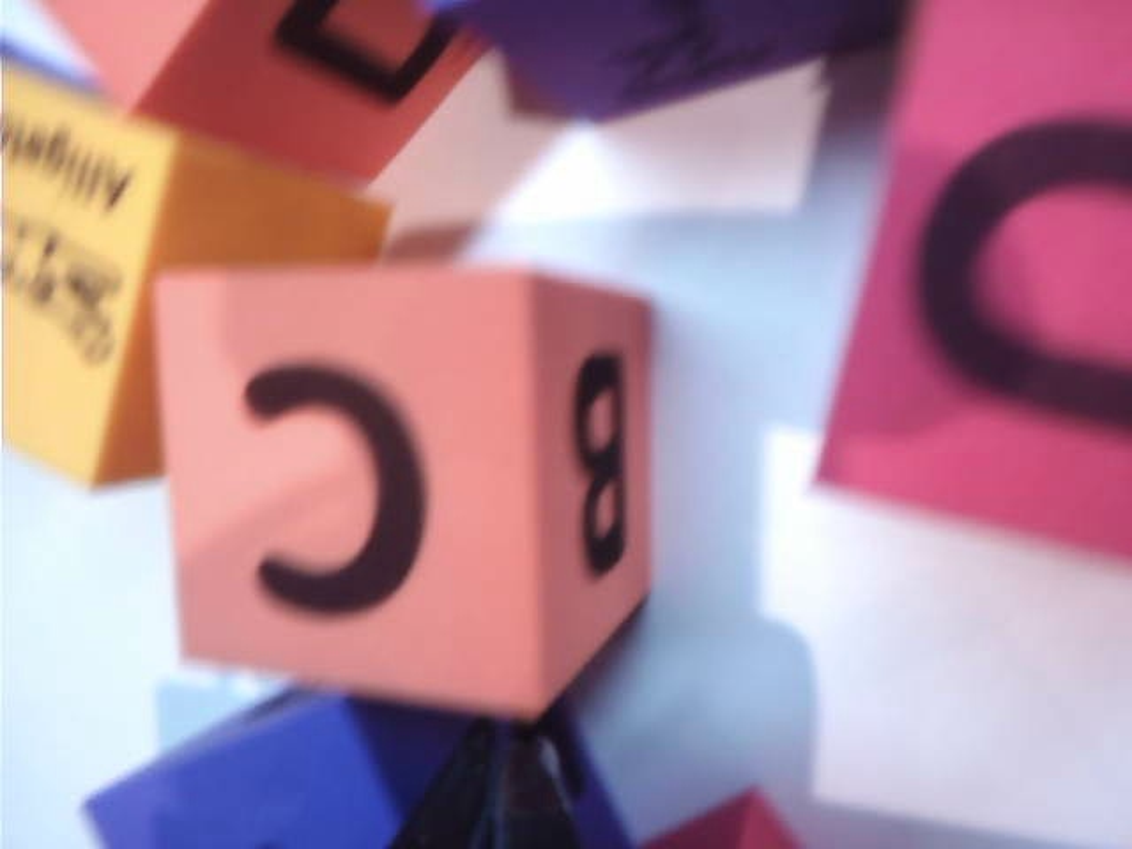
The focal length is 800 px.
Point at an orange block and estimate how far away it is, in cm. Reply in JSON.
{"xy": [411, 446], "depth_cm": 9.0}
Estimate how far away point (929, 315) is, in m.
0.07
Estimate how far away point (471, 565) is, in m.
0.09
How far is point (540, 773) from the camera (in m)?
0.08
